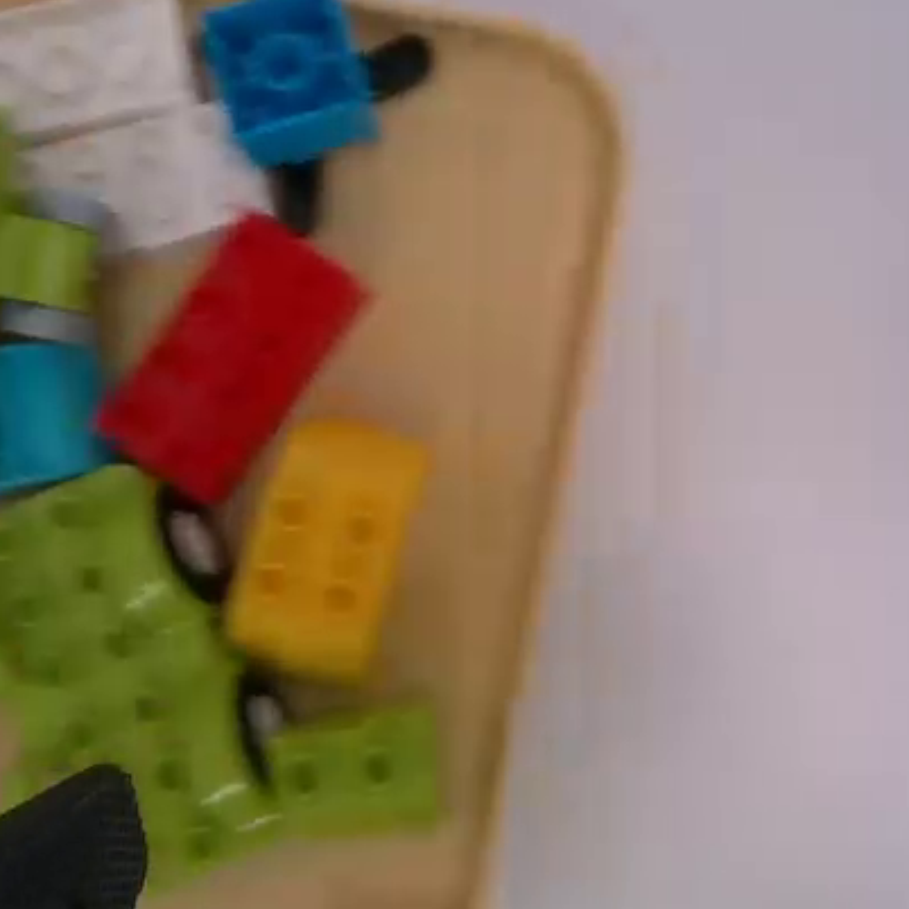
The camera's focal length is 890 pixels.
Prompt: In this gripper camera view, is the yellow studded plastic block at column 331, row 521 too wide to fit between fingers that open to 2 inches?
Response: No.

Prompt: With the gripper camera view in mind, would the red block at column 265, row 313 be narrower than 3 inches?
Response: Yes.

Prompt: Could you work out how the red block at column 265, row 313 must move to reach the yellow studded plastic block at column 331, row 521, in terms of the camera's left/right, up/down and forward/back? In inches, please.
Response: Right 0.6 inches; down 1.9 inches; back 0.1 inches.

